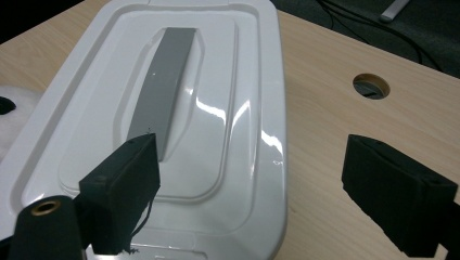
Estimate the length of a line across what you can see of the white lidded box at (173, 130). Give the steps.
Physical size ≈ 17.3 cm
Opposite edges: (22, 130), (285, 130)
Size in the image = 285 - 22 = 263 px
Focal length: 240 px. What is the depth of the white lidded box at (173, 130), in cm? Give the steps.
Distance from the camera = focal length * physical size / size in the image = 240 * 17.3 / 263 = 15.8 cm
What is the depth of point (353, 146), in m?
0.088
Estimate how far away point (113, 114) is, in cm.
16.2
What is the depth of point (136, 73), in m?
0.180
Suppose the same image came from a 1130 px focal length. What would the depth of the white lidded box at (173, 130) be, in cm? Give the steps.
Distance from the camera = focal length * physical size / size in the image = 1130 * 17.3 / 263 = 74.3 cm
